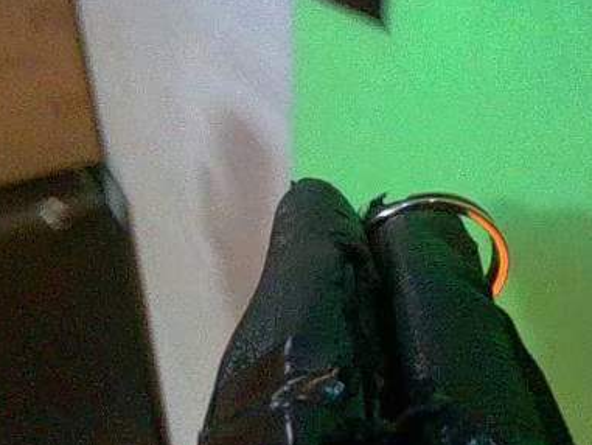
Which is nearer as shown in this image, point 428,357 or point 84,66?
point 428,357

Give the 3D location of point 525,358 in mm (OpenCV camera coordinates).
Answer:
(25, 15, 69)

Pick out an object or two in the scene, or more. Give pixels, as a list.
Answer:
- thin metal key ring [502,254]

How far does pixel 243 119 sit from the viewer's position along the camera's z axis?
291mm

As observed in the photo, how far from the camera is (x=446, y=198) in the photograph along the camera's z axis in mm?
103

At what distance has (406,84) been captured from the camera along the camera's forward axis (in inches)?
6.82

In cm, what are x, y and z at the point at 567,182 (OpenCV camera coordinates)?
(5.8, -0.8, 13.2)

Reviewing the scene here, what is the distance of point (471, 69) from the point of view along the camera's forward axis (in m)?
0.15

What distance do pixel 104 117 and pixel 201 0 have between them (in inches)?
11.81

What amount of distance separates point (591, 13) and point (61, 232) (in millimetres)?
526

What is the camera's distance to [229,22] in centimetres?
27.2

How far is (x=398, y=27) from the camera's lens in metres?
0.17

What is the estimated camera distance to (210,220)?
0.38 m

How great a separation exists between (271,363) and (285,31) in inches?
7.31

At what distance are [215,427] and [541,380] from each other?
34 mm

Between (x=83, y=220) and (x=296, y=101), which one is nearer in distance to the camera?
(x=296, y=101)

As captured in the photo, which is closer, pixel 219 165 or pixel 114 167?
pixel 219 165

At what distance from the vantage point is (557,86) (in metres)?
0.13
